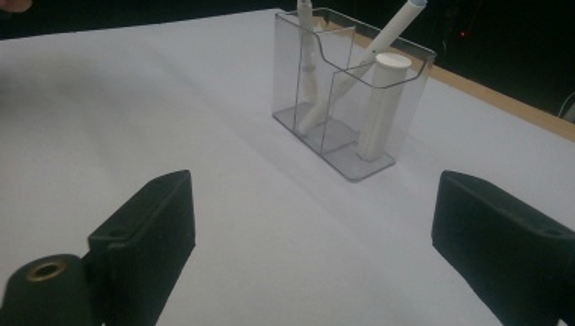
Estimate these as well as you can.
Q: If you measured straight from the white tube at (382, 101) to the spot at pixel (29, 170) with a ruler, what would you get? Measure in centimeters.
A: 27.5
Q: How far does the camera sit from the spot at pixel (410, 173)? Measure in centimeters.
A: 29.1
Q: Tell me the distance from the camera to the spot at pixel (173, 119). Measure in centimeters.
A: 32.3
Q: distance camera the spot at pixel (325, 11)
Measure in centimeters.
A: 30.7
